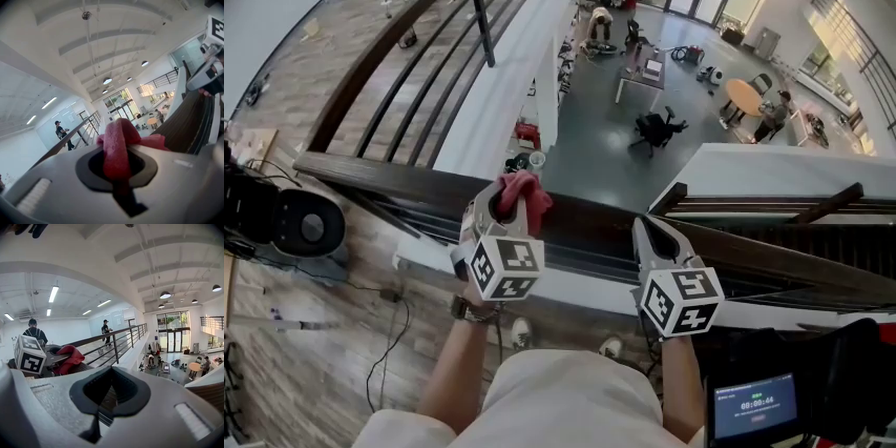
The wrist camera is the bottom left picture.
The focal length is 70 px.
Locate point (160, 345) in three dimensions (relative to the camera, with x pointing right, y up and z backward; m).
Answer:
(5.342, -1.101, -6.266)

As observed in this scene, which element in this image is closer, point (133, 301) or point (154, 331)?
point (133, 301)

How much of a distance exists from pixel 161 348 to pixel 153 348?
1097 mm

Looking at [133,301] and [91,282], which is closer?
[91,282]

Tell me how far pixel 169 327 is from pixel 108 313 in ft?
20.981

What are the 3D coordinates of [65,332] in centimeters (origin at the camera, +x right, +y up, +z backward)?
(-438.5, 33.2, -541.2)

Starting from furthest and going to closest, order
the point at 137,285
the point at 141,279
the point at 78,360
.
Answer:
1. the point at 137,285
2. the point at 141,279
3. the point at 78,360

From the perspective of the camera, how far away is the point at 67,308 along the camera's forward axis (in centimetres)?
505.6

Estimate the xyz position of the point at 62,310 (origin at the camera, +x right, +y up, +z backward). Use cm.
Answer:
(-434.1, 224.0, -482.0)

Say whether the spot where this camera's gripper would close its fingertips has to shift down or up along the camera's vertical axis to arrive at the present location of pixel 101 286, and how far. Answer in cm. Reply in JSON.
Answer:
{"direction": "up", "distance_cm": 123.1}

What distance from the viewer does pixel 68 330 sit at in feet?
18.462

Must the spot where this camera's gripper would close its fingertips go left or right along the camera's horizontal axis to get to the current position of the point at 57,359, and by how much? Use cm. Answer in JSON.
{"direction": "left", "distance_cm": 17.1}

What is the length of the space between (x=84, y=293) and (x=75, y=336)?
4.227 m

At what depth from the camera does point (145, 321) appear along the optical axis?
6.684m

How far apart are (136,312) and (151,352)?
16.237 feet

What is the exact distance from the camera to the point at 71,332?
5.925 m

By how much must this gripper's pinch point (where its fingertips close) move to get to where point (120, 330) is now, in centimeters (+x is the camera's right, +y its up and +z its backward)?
(26.5, 21.6, -187.2)

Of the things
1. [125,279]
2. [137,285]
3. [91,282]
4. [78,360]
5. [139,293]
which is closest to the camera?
[78,360]

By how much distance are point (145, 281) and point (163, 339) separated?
5.915m

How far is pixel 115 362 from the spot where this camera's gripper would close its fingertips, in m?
1.781

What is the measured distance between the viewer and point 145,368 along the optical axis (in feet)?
15.064

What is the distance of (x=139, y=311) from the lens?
4991 millimetres

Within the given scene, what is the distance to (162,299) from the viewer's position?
4.782 m

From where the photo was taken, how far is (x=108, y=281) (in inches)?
54.34

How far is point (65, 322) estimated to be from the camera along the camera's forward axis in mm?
5416

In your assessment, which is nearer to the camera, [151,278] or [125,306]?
[151,278]

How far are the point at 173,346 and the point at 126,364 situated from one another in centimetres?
737.2
